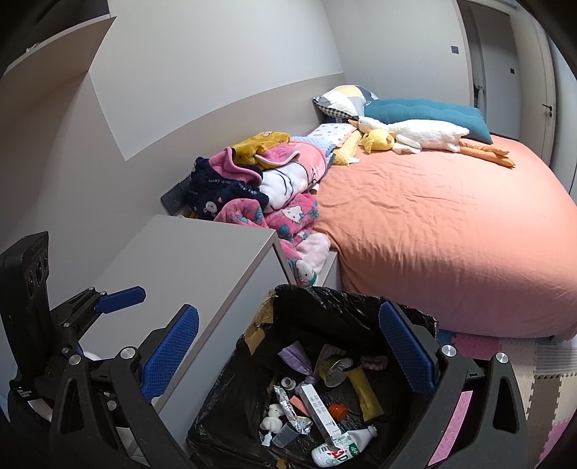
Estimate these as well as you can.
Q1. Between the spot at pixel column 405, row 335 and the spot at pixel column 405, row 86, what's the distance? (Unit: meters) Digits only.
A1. 2.756

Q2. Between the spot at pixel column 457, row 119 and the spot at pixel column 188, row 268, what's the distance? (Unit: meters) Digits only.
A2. 1.767

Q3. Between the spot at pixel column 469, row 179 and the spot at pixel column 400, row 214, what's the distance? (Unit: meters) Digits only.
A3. 0.507

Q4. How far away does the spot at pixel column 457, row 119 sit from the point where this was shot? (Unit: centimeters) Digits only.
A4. 102.7

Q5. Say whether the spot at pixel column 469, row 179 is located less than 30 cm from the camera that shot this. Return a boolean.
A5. false

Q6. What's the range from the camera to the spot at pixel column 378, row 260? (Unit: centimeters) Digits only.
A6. 70.8

